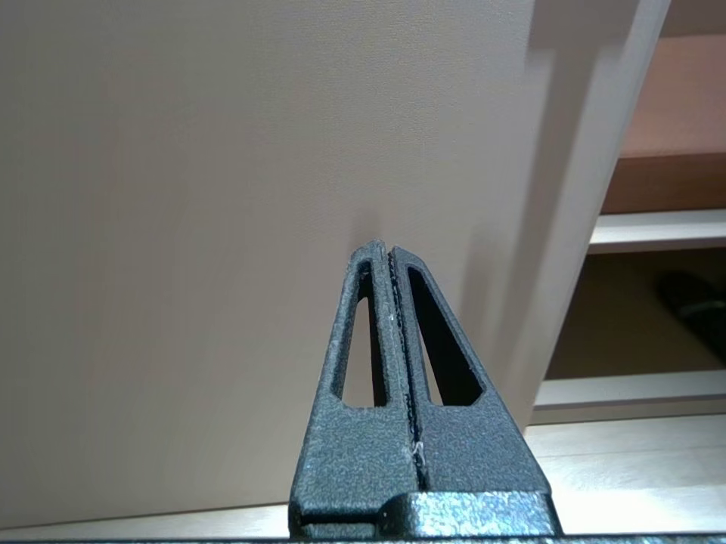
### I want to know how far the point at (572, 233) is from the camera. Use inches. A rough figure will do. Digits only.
20

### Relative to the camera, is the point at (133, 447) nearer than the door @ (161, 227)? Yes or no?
No

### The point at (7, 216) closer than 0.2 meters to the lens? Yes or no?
No

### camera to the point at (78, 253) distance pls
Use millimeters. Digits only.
451

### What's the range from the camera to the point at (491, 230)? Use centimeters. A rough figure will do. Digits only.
48

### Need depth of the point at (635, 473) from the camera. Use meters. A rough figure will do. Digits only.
0.82

